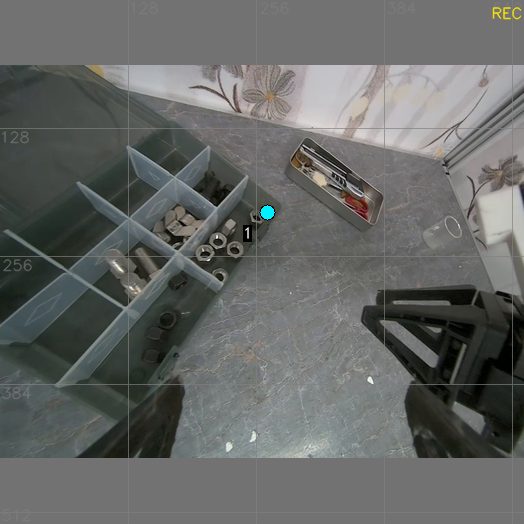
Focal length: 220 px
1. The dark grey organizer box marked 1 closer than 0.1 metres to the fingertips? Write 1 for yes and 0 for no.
0
